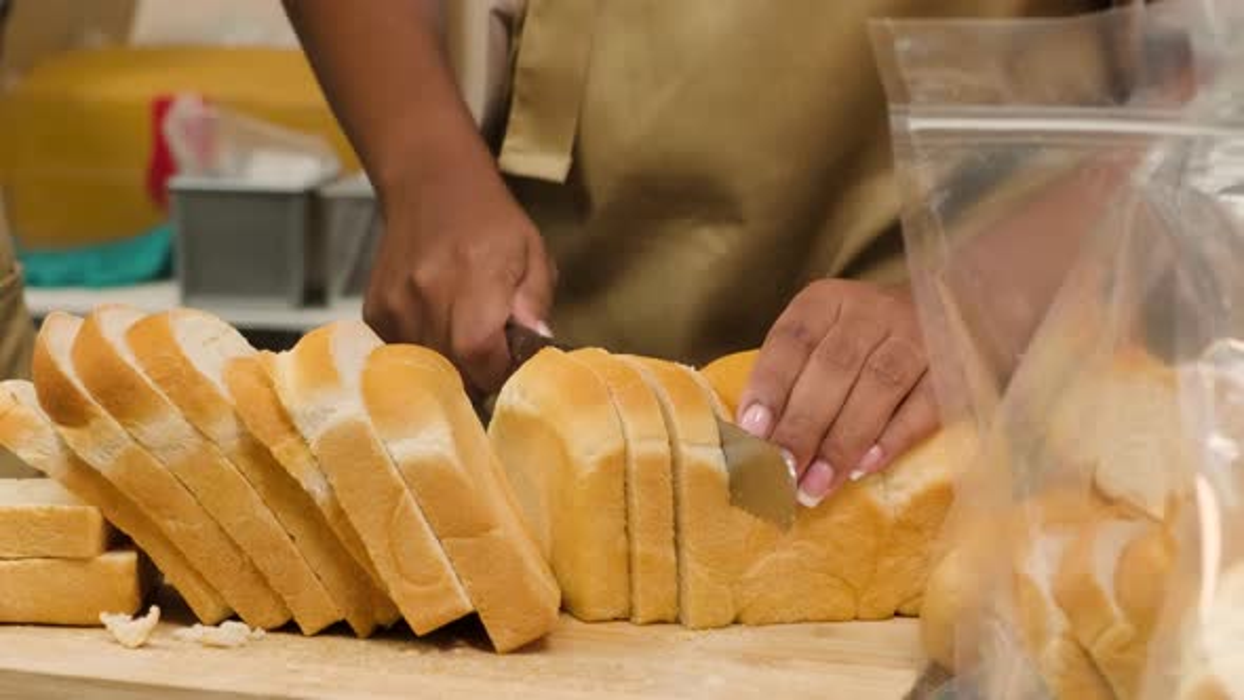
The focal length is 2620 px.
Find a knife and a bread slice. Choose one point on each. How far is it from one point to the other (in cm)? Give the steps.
Knife: pixel (736, 445), depth ≈ 92.1 cm
Bread slice: pixel (211, 412), depth ≈ 90.7 cm
Offset across the image ≈ 18.2 cm
Depth offset = 92.1 - 90.7 = 1.4 cm
Distance = √(offset across the image² + depth offset²) = √(18.2² + 1.4²) = 18.3 cm
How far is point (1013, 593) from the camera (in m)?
0.82
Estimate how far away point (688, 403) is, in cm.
93.3
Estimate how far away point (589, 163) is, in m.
1.15
